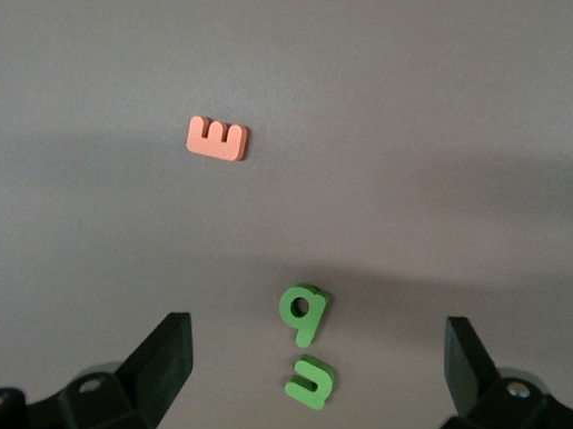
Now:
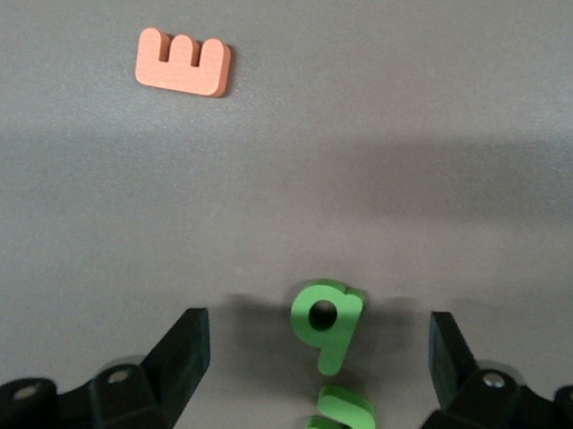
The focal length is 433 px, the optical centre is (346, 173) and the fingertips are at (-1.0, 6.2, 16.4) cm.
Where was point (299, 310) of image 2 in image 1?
[284, 303]
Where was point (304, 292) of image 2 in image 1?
[288, 291]
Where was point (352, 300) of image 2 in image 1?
[319, 298]
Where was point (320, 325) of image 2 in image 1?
[298, 313]
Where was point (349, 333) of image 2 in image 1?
[318, 320]
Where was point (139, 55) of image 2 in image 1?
[189, 132]
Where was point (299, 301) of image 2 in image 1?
[284, 297]
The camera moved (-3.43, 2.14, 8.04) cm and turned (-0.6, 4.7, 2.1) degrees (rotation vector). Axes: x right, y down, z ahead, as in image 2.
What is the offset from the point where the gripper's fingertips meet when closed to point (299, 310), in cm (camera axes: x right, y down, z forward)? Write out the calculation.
Match in image 1: (284, 303)
Lens distortion: small
Corrected for the turn = (284, 303) rotated by (0.6, -4.7, -2.1) degrees = (252, 303)
Disparity in x = 252 - 299 = -47 px
Pixels from centre = 252 - 346 = -94 px
Depth = (focal length * move right - pixels from centre * move ahead) / disparity = (433 * (-3.43) - (-94) * 8.04) / (-47) = (-1485.19 - (-755.76)) / (-47) = -729.43 / (-47) = 15.5 cm
Right of the camera = (x - centre x) * depth / focal length = (299 - 346) * 15.5 / 433 = -1.7 cm
Down from the camera = (y - centre y) * depth / focal length = (310 - 173) * 15.5 / 433 = 4.9 cm
From the fingertips = (right, down, depth) - fingertips = (-1.7, 4.9, 15.5) - (-1.0, 6.2, 16.4) = (-0.7, -1.3, -0.9) cm
Between the fingers? maybe
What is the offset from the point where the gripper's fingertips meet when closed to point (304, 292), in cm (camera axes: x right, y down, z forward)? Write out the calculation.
Match in image 1: (288, 291)
Lens distortion: small
Corrected for the turn = (288, 291) rotated by (0.6, -4.7, -2.1) degrees = (256, 290)
Disparity in x = 256 - 304 = -48 px
Pixels from centre = 256 - 346 = -90 px
Depth = (focal length * move right - pixels from centre * move ahead) / disparity = (433 * (-3.43) - (-90) * 8.04) / (-48) = (-1485.19 - (-723.6)) / (-48) = -761.59 / (-48) = 15.9 cm
Right of the camera = (x - centre x) * depth / focal length = (304 - 346) * 15.9 / 433 = -1.5 cm
Down from the camera = (y - centre y) * depth / focal length = (292 - 173) * 15.9 / 433 = 4.4 cm
From the fingertips = (right, down, depth) - fingertips = (-1.5, 4.4, 15.9) - (-1.0, 6.2, 16.4) = (-0.5, -1.8, -0.5) cm
Between the fingers? no
